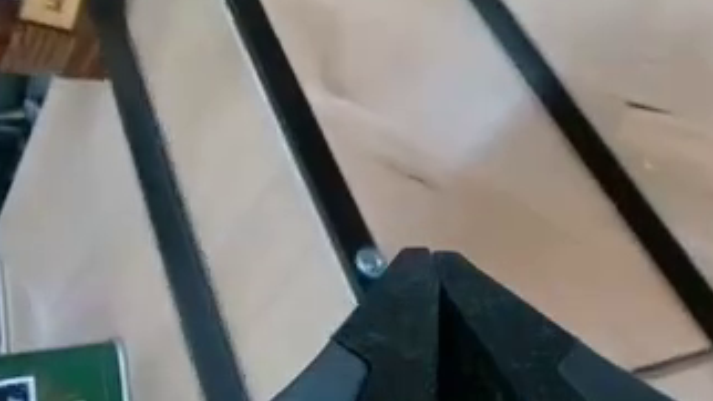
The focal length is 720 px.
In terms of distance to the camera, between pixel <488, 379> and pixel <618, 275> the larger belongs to pixel <618, 275>.
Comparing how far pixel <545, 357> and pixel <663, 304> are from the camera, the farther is pixel <663, 304>.
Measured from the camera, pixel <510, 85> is 290mm away.
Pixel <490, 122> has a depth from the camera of 299mm.
